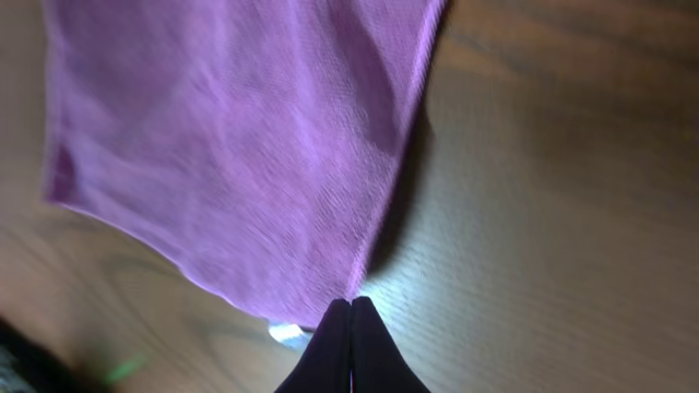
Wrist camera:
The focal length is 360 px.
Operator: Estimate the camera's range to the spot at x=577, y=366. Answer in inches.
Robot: The spot at x=577, y=366 sits about 6.2 in away.
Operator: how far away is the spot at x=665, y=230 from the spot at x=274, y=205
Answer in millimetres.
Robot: Estimated: 180 mm.
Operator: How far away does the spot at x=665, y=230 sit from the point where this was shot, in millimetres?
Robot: The camera is 133 mm from the spot at x=665, y=230.
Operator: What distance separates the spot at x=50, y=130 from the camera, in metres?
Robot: Depth: 0.300 m.
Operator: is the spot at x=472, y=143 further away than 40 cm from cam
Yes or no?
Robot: no
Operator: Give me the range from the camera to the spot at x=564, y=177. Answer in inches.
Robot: 5.7 in or so.
